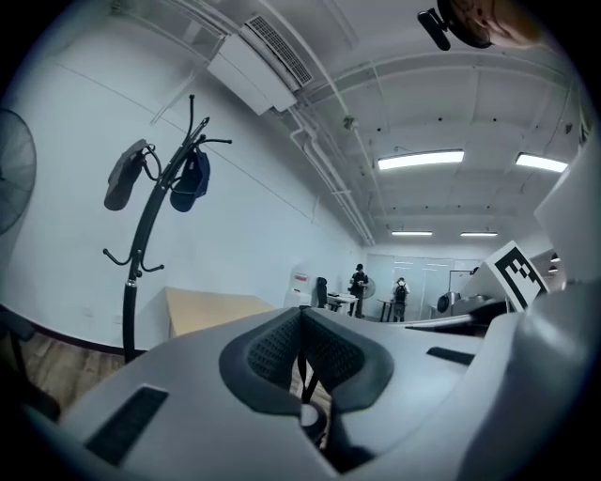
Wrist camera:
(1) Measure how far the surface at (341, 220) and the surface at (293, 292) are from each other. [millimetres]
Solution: 2416
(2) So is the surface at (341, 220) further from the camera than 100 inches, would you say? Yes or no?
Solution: Yes
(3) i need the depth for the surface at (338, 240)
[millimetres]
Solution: 3608
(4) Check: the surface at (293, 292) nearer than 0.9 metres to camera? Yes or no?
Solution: No
